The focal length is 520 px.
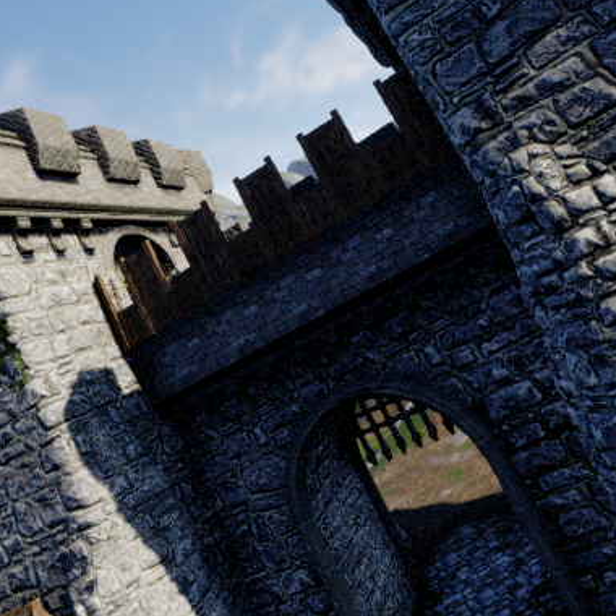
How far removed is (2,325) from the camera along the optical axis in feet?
39.3

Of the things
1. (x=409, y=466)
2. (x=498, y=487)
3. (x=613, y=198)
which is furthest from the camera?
(x=409, y=466)

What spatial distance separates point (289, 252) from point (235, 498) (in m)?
6.70

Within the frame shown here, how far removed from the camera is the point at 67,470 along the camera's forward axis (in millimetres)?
11763

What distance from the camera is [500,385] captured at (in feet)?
36.8

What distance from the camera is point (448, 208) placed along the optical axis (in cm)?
1057

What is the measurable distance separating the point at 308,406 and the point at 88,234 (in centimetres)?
787

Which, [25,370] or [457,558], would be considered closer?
[25,370]

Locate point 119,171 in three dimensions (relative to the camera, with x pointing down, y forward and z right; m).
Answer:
(-4.38, 15.90, -5.95)

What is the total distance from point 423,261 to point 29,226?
9.59 m

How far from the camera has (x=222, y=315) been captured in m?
13.0

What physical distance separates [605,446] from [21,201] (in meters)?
13.1

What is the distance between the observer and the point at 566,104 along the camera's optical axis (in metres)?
7.08

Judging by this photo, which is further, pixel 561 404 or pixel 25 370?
pixel 25 370

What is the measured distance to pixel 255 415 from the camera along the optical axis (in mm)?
13587

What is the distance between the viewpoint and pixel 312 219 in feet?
37.7

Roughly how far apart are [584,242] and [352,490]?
11264 millimetres

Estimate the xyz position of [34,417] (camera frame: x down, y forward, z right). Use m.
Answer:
(2.33, 11.90, -6.05)

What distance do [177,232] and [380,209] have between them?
5.13 m

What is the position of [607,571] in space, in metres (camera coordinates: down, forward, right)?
(5.08, 10.99, 5.89)

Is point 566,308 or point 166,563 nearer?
point 566,308

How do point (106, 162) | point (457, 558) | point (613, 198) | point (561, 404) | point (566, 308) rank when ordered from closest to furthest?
point (613, 198), point (566, 308), point (561, 404), point (106, 162), point (457, 558)

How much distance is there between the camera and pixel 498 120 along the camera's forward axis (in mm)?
7440
